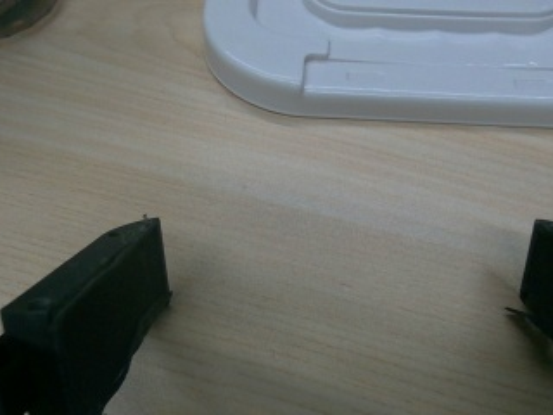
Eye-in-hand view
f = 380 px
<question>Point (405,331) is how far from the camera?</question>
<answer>90 millimetres</answer>
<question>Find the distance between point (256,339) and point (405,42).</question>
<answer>109 millimetres</answer>
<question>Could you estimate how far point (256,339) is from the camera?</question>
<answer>93 millimetres</answer>
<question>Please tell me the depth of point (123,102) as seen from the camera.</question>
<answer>133 millimetres</answer>
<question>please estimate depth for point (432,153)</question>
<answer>113 millimetres</answer>
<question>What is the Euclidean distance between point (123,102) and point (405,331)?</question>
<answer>115 millimetres</answer>
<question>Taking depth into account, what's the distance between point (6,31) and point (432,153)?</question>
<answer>165 millimetres</answer>
